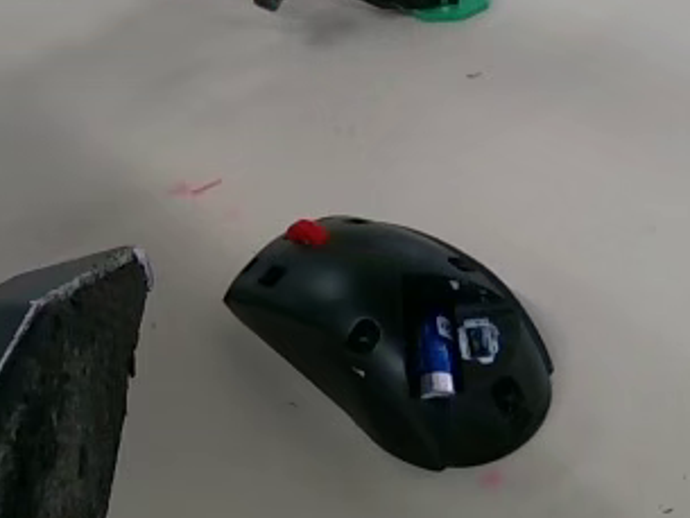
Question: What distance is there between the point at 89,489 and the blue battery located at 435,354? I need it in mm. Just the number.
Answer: 166

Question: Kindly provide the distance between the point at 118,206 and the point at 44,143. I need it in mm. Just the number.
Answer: 67

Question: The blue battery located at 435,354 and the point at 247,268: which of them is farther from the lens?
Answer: point at 247,268

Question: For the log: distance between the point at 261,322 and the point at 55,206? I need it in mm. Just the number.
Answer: 123

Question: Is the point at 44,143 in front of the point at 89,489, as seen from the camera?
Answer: No.

